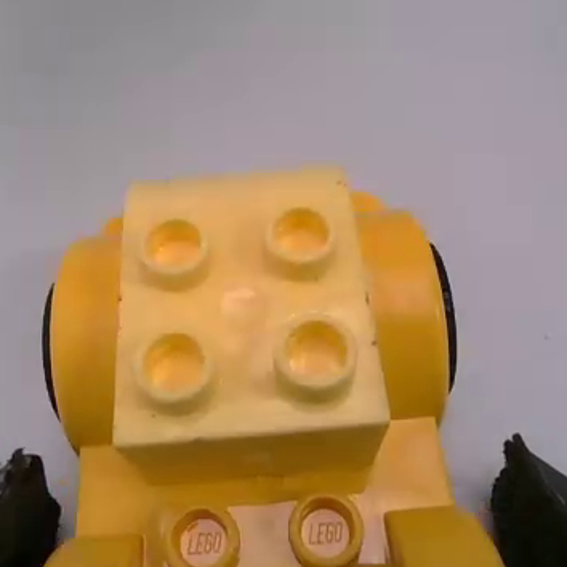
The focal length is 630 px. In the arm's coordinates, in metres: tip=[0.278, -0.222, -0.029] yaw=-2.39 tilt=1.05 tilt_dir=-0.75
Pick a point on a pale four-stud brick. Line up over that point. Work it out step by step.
Pale four-stud brick: at (242, 301)
Spot straight below the gripper: (266, 489)
Error right in the image ≈ 0.000 m
Error up in the image ≈ 0.015 m
Image right, in the arm's axes = (cos(yaw), sin(yaw)) = (cos(-2.39), sin(-2.39)) = (-0.731, -0.683)
Image up, in the arm's axes = (-sin(yaw), cos(yaw)) = (0.683, -0.731)
Move = error right × image right + error up × image up = 0.000 × (-0.731, -0.683) + 0.015 × (0.683, -0.731) = (0.010, -0.011) m
Target = tip + move = (0.278, -0.222) + (0.010, -0.011) = (0.288, -0.233) m
Distance to move = √(0.010² + (-0.011)²) = 0.015 m
Lined up before the move (within 0.02 m)? 0.015 < 0.02, so yes
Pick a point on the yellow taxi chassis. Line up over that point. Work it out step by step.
Yellow taxi chassis: at (409, 305)
Spot straight below the gripper: (266, 489)
Error right in the image ≈ 0.022 m
Error up in the image ≈ 0.019 m
Image right, in the arm's axes = (cos(yaw), sin(yaw)) = (cos(-2.39), sin(-2.39)) = (-0.731, -0.683)
Image up, in the arm's axes = (-sin(yaw), cos(yaw)) = (0.683, -0.731)
Move = error right × image right + error up × image up = 0.022 × (-0.731, -0.683) + 0.019 × (0.683, -0.731) = (-0.003, -0.029) m
Target = tip + move = (0.278, -0.222) + (-0.003, -0.029) = (0.275, -0.251) m
Distance to move = √((-0.003)² + (-0.029)²) = 0.029 m
Lined up before the move (within 0.02 m)? 0.029 ≥ 0.02, so no
